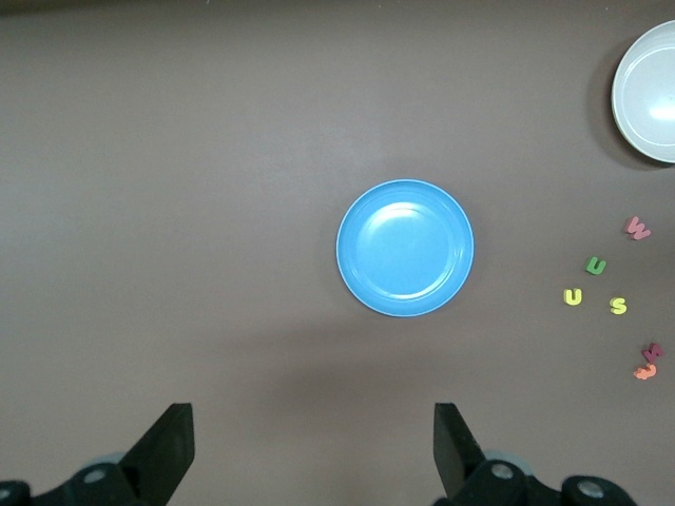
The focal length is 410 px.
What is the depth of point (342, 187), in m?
0.603
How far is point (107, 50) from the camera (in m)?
0.587
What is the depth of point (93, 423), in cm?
62.9
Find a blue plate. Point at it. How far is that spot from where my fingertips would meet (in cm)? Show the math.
Where the fingertips would meet: at (315, 412), depth ≈ 16.4 cm
Blue plate: at (404, 248), depth ≈ 60.4 cm
Forward = object depth - fingertip depth = 60.4 - 16.4 = 44.0 cm
Right of the fingertips ≈ 10.4 cm
Down from the fingertips ≈ -7.6 cm
Distance = √(forward² + right² + down²) = √(44.0² + 10.4² + (-7.6)²) = 45.8 cm
